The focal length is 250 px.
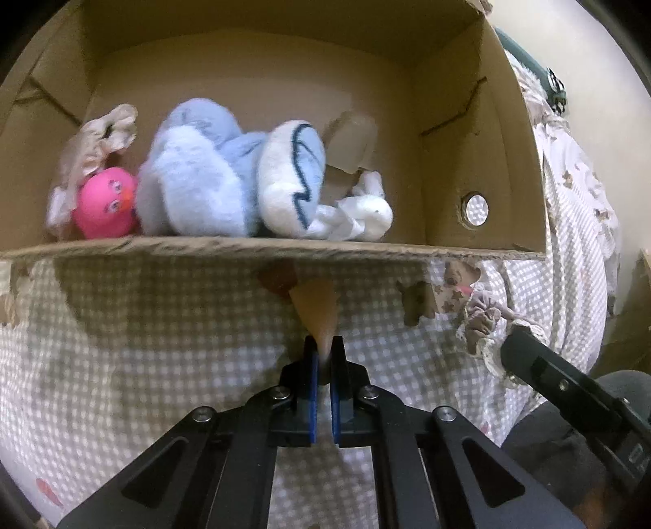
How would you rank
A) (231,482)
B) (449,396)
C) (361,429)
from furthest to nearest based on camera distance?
(449,396) → (361,429) → (231,482)

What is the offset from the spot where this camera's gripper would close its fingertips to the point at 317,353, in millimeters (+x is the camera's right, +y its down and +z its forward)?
(-2, -2, -28)

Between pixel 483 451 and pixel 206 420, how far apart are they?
8.2 cm

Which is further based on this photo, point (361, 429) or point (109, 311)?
point (109, 311)

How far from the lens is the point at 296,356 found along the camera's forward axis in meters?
0.110

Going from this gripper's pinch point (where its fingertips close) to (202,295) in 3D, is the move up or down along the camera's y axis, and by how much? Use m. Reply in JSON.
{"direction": "up", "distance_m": 0.026}

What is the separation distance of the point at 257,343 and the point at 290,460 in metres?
0.064

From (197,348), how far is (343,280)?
0.264 ft

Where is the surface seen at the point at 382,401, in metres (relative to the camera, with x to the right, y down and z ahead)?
(0.020, 0.041, 0.074)

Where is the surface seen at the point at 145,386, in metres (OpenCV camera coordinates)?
(-0.078, 0.048, 0.082)

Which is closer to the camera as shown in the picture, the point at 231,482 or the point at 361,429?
the point at 231,482

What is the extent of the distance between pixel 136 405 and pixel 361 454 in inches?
4.62

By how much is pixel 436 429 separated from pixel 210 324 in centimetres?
9.6

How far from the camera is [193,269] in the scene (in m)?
0.106

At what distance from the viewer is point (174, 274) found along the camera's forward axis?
0.102m

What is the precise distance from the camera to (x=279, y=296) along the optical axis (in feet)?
0.384

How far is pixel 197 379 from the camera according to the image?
3.59 inches

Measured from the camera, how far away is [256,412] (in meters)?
0.068

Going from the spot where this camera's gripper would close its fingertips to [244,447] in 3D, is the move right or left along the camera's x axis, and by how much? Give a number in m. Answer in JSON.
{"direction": "left", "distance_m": 0.021}

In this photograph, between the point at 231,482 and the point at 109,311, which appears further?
the point at 109,311

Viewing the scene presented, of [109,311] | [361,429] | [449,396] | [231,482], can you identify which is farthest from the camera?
[449,396]

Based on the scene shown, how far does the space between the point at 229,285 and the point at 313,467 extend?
103mm

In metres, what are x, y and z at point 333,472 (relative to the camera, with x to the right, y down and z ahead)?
(0.006, 0.106, 0.105)

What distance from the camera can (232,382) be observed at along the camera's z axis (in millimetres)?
96

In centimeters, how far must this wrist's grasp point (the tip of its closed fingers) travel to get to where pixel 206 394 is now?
6.5

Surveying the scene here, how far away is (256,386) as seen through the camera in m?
0.100

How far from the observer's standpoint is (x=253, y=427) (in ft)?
0.200
